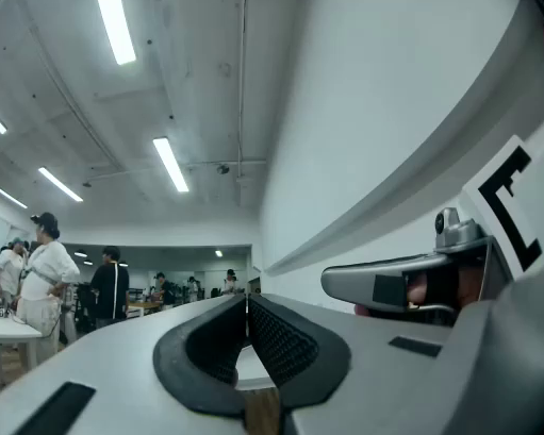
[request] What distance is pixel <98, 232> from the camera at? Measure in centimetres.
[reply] It's 275.0 cm away.
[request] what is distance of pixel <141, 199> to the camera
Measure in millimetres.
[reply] Depth: 3386 mm.
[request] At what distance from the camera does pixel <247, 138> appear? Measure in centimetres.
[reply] The camera is 215.7 cm from pixel <247, 138>.
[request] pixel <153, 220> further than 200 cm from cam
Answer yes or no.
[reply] Yes
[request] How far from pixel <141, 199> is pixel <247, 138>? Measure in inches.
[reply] That's roughly 133.6 in.
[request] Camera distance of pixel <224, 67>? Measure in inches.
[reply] It's about 52.4 in away.
